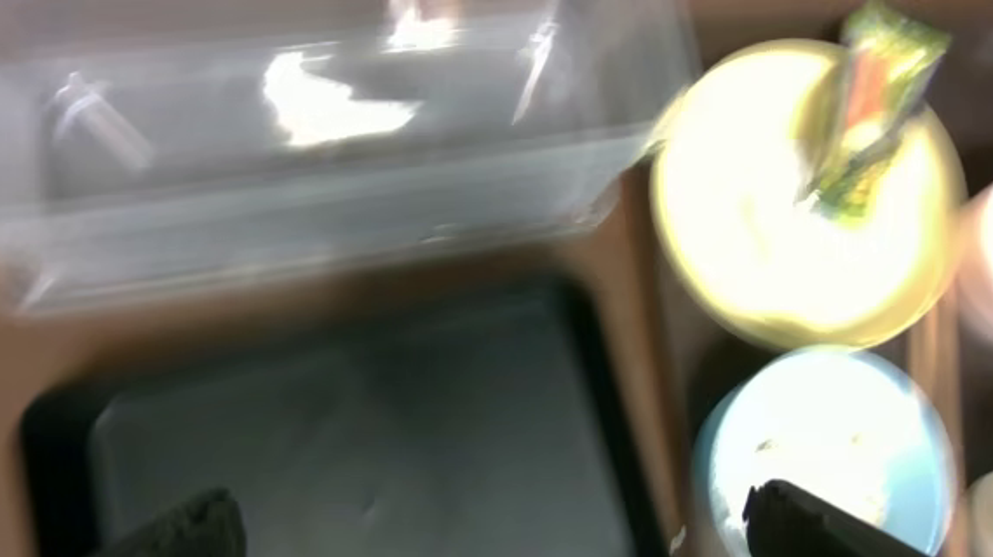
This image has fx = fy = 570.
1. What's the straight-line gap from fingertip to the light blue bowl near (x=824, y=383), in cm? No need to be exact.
27 cm
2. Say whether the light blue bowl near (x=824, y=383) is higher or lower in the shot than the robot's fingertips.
higher
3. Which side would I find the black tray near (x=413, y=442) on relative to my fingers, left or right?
left
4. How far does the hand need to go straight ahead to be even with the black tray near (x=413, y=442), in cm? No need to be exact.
16 cm
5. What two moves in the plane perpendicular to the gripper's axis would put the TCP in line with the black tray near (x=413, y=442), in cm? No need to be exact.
4 cm left, 12 cm down
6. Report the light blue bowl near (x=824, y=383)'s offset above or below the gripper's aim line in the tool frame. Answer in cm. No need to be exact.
9 cm down
